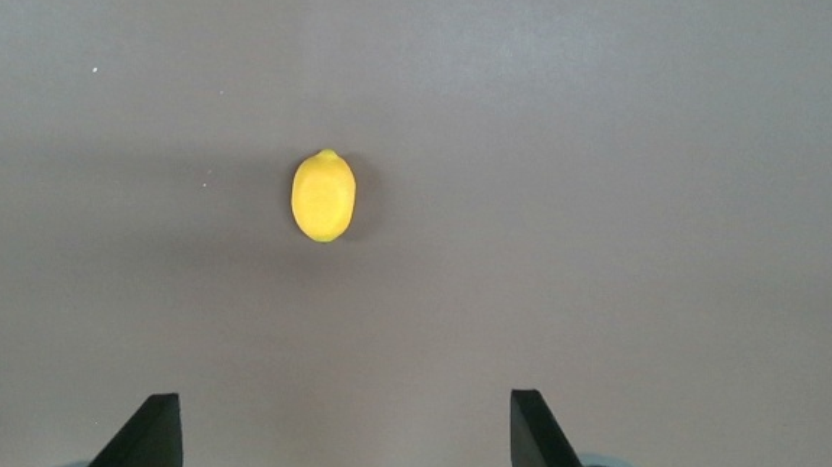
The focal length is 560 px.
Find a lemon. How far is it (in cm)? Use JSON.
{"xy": [323, 184], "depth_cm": 53.1}
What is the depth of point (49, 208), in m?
0.60
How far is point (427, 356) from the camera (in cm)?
61.6
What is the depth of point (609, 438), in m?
0.63
